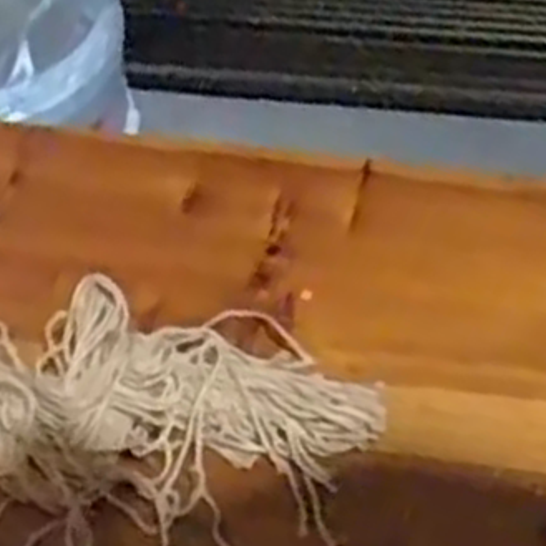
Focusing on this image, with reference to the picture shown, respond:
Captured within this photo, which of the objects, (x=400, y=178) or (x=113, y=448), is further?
(x=400, y=178)

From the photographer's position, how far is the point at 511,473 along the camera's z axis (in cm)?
44.8

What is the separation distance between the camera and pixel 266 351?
0.497 metres

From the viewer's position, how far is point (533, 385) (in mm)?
478

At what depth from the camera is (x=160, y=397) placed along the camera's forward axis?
45.5 cm

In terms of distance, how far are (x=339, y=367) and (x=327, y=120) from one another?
122.2 centimetres

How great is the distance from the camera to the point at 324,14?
1.499 m

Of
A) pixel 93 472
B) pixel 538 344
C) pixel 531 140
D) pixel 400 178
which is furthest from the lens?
pixel 531 140

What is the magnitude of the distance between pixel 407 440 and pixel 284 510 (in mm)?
56

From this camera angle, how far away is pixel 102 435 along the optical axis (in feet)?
1.463

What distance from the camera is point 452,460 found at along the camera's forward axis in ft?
1.488

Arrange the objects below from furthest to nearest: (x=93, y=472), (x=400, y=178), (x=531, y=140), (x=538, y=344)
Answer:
(x=531, y=140), (x=400, y=178), (x=538, y=344), (x=93, y=472)

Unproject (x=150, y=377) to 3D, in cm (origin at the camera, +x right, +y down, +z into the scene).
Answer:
(-4.8, 4.1, 45.6)

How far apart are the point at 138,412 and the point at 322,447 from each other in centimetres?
7.3

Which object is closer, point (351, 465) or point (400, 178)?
point (351, 465)

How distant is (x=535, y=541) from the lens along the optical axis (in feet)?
1.406

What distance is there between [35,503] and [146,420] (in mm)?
53

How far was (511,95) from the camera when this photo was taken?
1.555 m

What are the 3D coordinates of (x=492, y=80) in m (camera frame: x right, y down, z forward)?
(0.280, -0.244, 1.517)

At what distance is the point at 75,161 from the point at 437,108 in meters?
1.122

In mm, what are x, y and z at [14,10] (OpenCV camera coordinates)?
(-271, -272, 1265)

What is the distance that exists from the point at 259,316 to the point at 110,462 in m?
0.102
